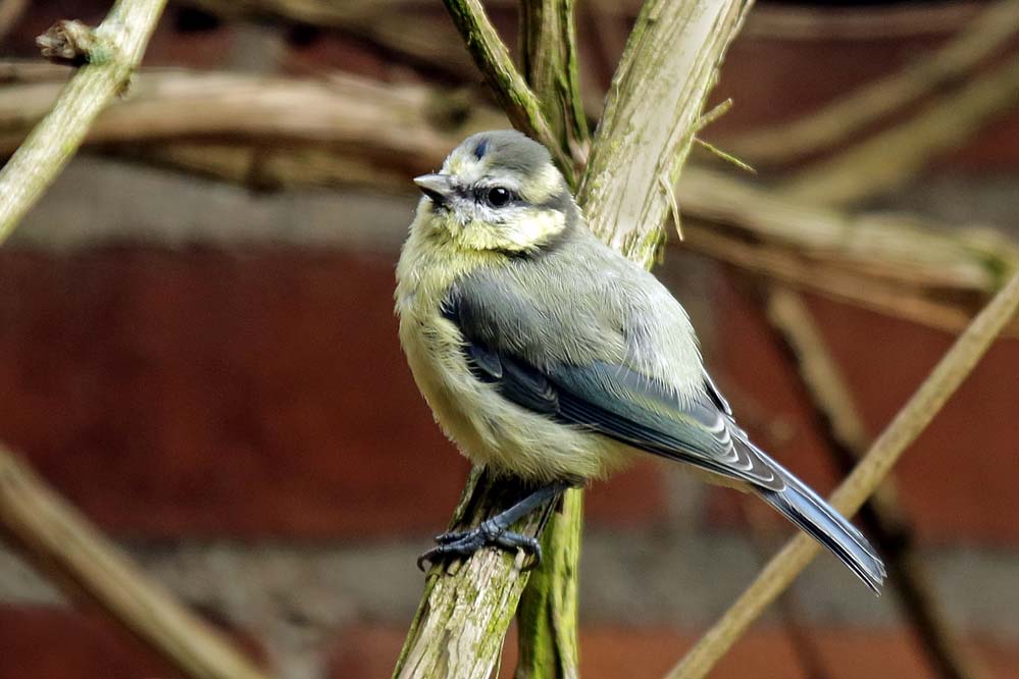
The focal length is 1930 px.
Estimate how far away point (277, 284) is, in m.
0.411
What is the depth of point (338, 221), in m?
0.412
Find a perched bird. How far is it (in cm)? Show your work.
Position in the image: (563, 351)
Edge pixels: (416, 212), (877, 587)
Apparent size = sqrt((877 - 416)**2 + (587 - 212)**2) = 594 px
Real size ~ 10.5 cm
Depth = focal length * real size / apparent size = 1930 * 10.5 / 594 = 34.1 cm
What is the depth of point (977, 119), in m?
0.415
